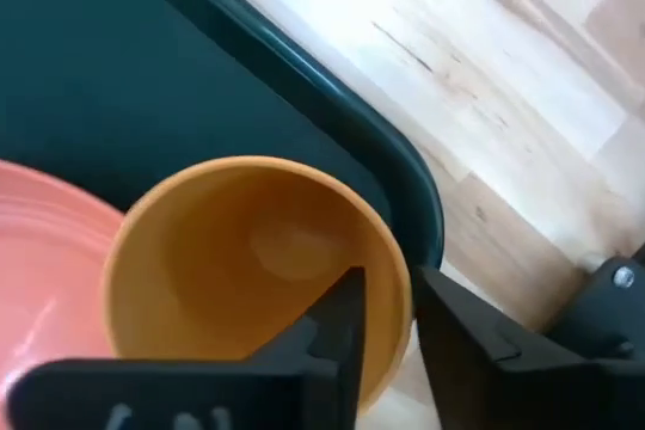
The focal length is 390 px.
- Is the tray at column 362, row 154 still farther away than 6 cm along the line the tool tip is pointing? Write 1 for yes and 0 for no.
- 1
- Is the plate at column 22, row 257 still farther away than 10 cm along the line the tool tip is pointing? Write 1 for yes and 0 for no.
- 0
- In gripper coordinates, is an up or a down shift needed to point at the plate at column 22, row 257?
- For pointing at the plate at column 22, row 257, the required vertical shift in the gripper's frame is down.
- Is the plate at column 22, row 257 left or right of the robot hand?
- From the hand's current position, the plate at column 22, row 257 is to the left.
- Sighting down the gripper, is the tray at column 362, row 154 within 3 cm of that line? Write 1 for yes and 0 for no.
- 1
